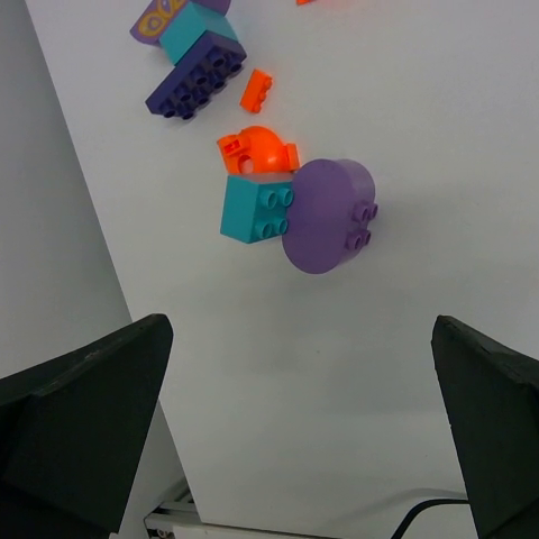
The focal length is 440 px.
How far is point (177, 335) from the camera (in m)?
0.35
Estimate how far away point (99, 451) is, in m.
0.10
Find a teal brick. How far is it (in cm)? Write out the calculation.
Position in the image: (257, 201)
Edge pixels: (256, 174), (256, 241)
Apparent span = 241 − 174 = 67 px
Physical span ≈ 3.4 cm
Distance = focal length × physical span / apparent span = 440 × 3.4 / 67 = 22.3 cm
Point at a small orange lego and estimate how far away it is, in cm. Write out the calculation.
Position in the image: (254, 151)
Edge pixels: (220, 151), (296, 147)
Apparent span = √((296 − 220)² + (151 − 147)²) = 76 px
Physical span ≈ 4.7 cm
Distance = focal length × physical span / apparent span = 440 × 4.7 / 76 = 27.2 cm
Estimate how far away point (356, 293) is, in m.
0.27
